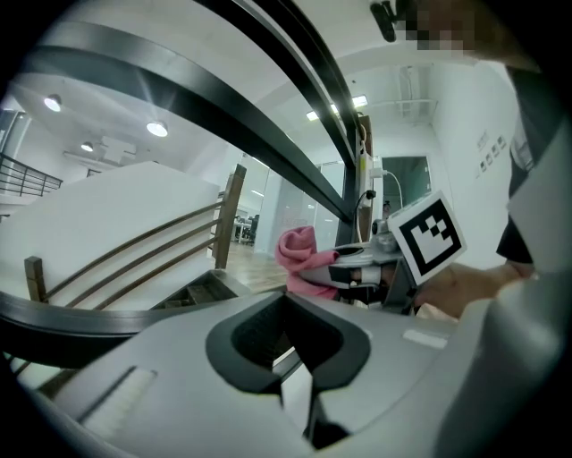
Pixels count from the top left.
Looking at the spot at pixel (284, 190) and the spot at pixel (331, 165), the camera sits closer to the spot at pixel (331, 165).
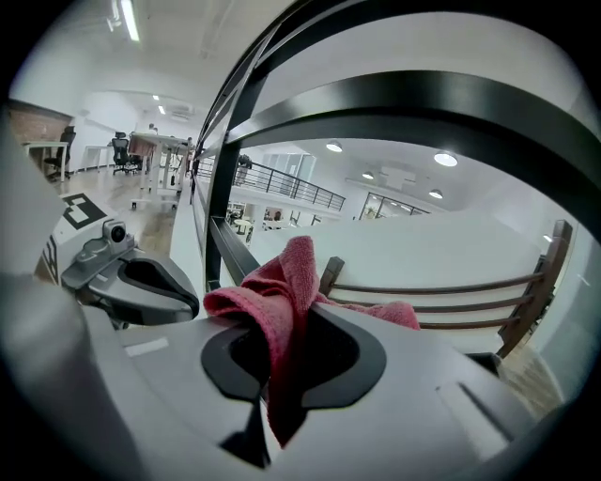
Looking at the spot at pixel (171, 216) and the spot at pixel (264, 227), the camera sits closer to the spot at pixel (171, 216).
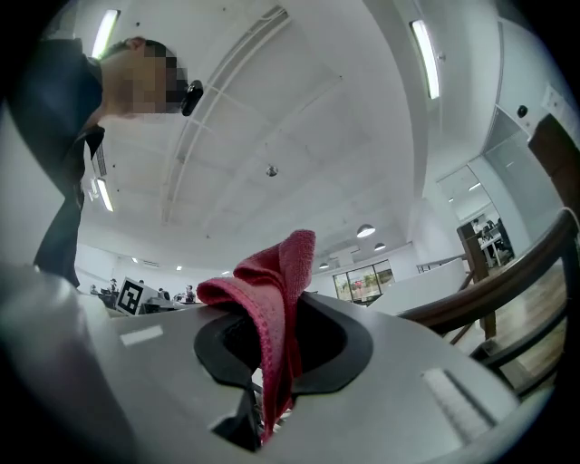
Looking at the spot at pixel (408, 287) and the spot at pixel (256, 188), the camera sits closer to the spot at pixel (408, 287).
